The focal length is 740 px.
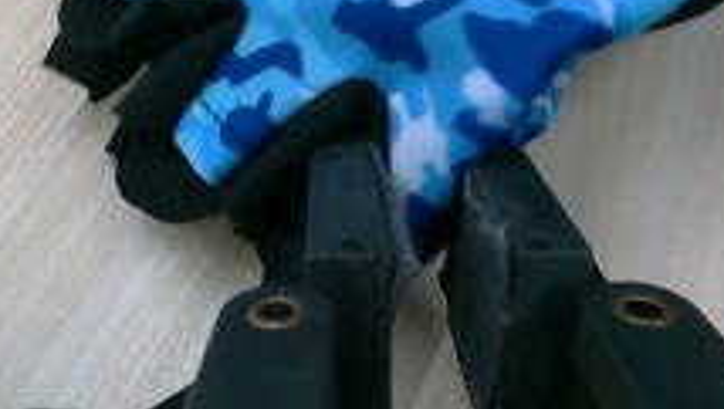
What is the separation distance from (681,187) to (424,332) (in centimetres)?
5.3

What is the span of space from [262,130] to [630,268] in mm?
66

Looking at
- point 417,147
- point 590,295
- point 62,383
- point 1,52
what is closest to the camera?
point 590,295

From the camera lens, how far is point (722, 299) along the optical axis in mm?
120

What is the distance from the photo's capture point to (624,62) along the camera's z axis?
13.9 cm

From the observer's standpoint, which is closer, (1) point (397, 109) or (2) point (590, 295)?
(2) point (590, 295)

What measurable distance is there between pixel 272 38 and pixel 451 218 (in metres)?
0.035

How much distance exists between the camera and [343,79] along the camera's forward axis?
95 millimetres

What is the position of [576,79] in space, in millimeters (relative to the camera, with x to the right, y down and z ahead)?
(41, -24, 138)

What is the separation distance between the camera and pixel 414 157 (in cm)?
9.2

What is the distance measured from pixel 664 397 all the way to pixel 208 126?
66mm

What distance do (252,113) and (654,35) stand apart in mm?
86

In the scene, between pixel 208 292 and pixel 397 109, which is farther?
pixel 208 292

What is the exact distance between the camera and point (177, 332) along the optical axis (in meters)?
0.121

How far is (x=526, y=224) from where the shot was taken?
0.078 meters

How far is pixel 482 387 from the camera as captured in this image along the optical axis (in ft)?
0.268

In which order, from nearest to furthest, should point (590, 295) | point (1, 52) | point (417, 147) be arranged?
point (590, 295) → point (417, 147) → point (1, 52)

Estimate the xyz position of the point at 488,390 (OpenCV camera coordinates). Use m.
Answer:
(0.013, 0.020, 0.080)

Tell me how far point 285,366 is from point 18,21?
12.0cm

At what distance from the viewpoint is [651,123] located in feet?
0.437

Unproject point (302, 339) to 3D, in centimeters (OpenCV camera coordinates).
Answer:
(-0.5, 1.2, 6.5)

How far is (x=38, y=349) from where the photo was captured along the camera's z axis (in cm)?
12.1

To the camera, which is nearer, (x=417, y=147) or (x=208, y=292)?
(x=417, y=147)
